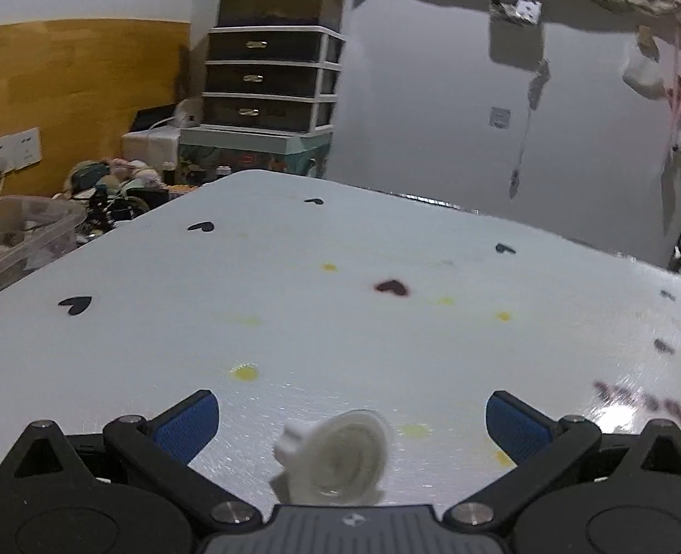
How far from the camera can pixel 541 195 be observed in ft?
3.35

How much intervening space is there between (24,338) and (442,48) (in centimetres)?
109.0

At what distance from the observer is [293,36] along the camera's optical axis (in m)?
0.85

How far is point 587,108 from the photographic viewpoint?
34.47 inches

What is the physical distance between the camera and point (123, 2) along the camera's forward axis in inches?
32.47

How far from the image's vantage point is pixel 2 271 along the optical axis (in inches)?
12.77

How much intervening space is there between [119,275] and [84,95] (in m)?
0.84

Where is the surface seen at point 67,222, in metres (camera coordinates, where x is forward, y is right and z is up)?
(0.423, -0.340, 0.072)

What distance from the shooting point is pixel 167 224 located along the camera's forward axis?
0.42 m

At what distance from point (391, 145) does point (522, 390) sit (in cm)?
96.9

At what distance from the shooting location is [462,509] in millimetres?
59

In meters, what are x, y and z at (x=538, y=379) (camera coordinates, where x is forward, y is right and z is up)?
(0.260, 0.141, -0.072)

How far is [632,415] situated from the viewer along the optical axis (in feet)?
0.74

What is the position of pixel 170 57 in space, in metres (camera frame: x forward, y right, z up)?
(1.070, -0.538, 0.696)

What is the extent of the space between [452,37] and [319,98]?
0.40 meters

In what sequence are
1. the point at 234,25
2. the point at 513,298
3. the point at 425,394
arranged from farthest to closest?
the point at 234,25
the point at 513,298
the point at 425,394

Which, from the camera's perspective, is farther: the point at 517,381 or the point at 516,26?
the point at 516,26

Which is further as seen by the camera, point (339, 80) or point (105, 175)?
point (339, 80)

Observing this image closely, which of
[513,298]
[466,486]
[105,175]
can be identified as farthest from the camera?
[105,175]

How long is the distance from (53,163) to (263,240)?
0.78 meters

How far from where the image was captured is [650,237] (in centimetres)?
93.9

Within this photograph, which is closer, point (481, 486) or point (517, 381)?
point (481, 486)

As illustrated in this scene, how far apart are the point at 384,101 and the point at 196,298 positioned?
94.0 centimetres
